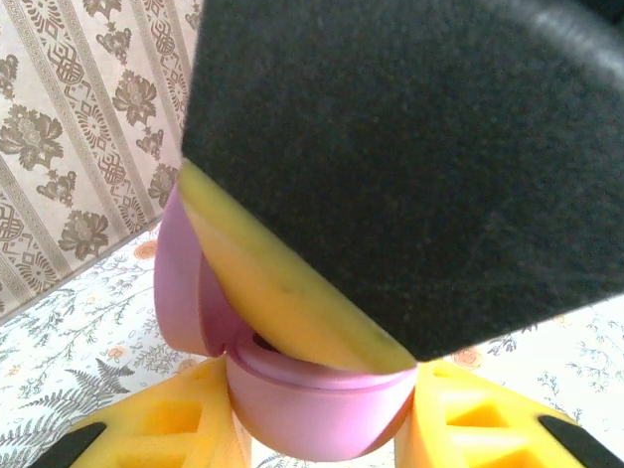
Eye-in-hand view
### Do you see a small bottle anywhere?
No

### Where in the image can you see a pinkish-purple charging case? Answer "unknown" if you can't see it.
column 320, row 403

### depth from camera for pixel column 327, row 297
0.043 m

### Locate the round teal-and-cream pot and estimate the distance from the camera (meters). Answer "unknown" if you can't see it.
unknown

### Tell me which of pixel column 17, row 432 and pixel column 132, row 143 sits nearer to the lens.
Pixel column 17, row 432

